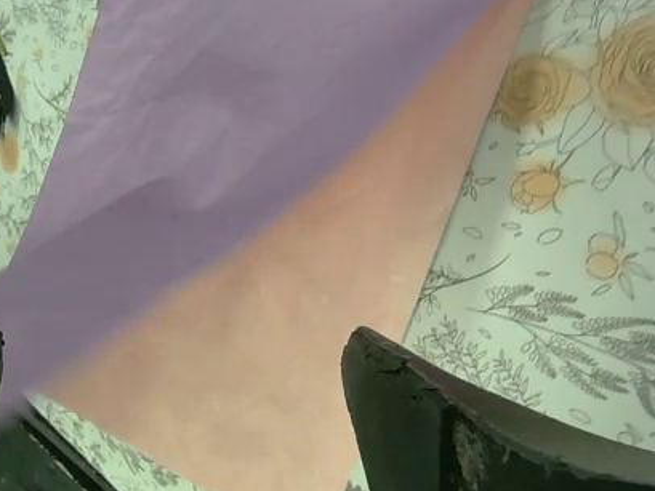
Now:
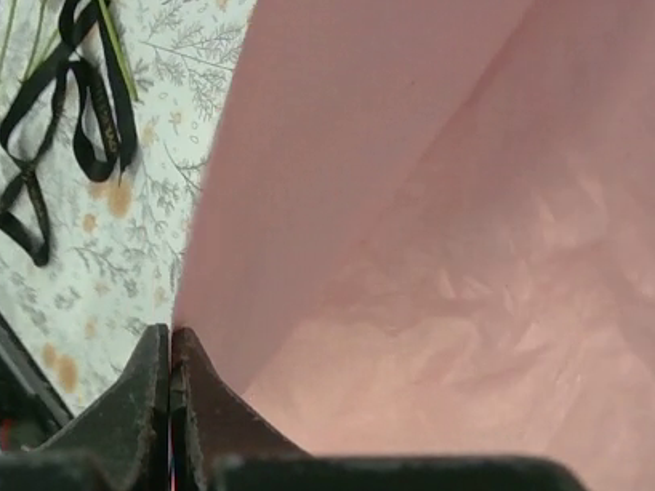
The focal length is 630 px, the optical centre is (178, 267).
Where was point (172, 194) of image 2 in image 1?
[48, 129]
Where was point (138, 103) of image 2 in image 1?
[8, 56]
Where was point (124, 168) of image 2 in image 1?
[8, 123]
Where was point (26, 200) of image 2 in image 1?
out of view
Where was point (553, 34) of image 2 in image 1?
out of view
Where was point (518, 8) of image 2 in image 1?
out of view
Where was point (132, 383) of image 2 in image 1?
on the gripper
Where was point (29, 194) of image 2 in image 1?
out of view
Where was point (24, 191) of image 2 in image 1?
out of view
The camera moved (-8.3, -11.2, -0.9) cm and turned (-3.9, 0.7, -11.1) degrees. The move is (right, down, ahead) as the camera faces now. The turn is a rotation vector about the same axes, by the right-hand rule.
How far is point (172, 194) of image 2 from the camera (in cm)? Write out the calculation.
Match in image 1: (48, 129)
Lens distortion: small
Corrected for the turn = (48, 129) rotated by (3.9, -0.7, 11.1) degrees = (71, 59)
Disparity in y = 59 − 194 = -135 px
Pixels from centre = 59 − 267 = -208 px
Depth = (focal length × move down − pixels from centre × move ahead) / disparity = (630 × (-11.2) − (-208) × (-0.9)) / (-135) = (-7056 − 187.2) / (-135) = -7243.2 / (-135) = 53.7 cm
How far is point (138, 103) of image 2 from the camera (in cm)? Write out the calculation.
Match in image 1: (8, 56)
Lens distortion: small
Corrected for the turn = (8, 56) rotated by (3.9, -0.7, 11.1) degrees = (44, -24)
Disparity in y = -24 − 103 = -127 px
Pixels from centre = -24 − 267 = -291 px
Depth = (focal length × move down − pixels from centre × move ahead) / disparity = (630 × (-11.2) − (-291) × (-0.9)) / (-127) = (-7056 − 261.9) / (-127) = -7317.9 / (-127) = 57.6 cm
